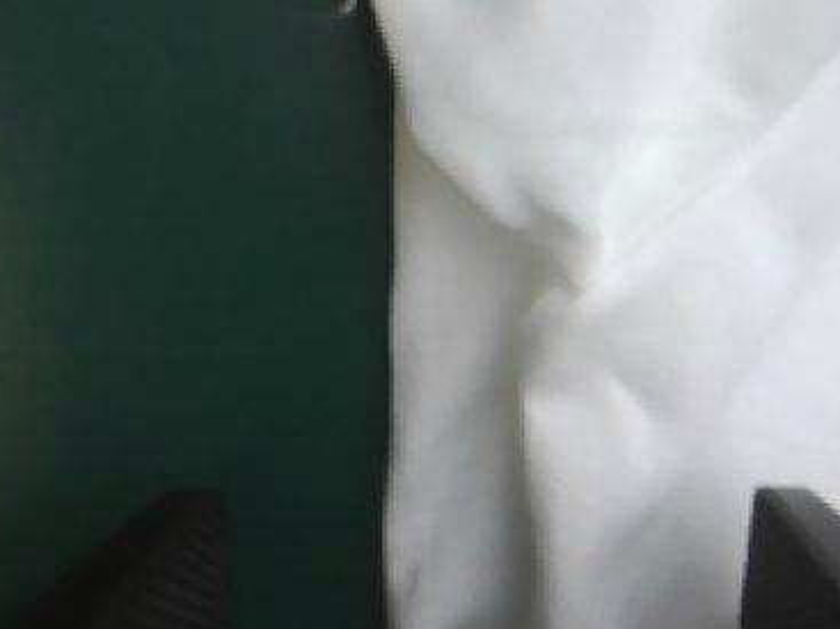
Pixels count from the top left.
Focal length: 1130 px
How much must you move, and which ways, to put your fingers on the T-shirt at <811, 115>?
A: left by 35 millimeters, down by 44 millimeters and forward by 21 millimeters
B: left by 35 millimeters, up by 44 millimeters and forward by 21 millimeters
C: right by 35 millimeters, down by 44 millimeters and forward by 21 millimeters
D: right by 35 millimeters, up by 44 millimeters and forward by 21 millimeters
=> D
